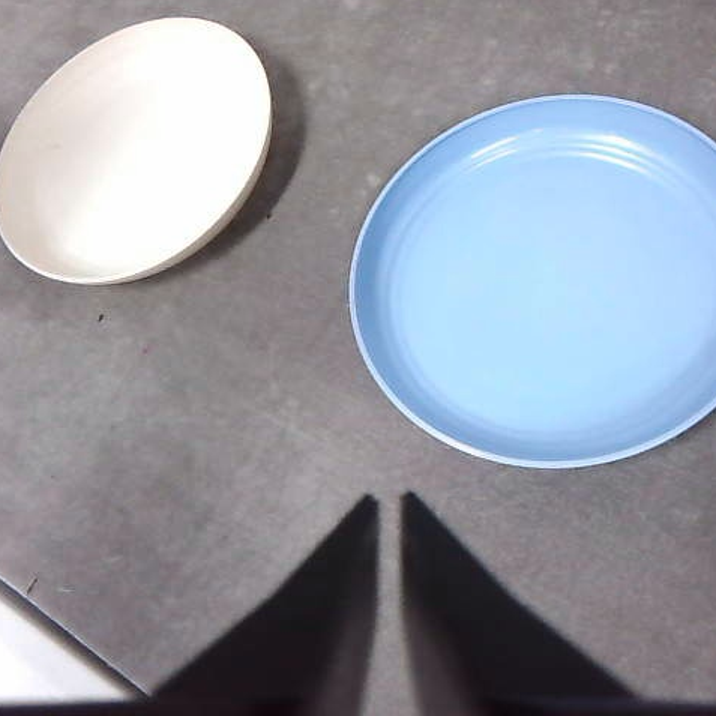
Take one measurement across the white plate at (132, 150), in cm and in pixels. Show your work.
True size ~ 19.8 cm
Opposite edges: (25, 264), (248, 42)
Size in pixels = sqrt((248 - 25)**2 + (264 - 42)**2) = 315 px
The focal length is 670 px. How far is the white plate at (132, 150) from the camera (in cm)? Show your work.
Distance from the camera = focal length * true size / size in pixels = 670 * 19.8 / 315 = 42.1 cm
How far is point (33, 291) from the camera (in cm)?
44.7
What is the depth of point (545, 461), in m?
0.30
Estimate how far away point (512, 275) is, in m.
0.35
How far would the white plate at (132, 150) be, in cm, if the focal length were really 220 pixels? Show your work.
Distance from the camera = focal length * true size / size in pixels = 220 * 19.8 / 315 = 13.8 cm
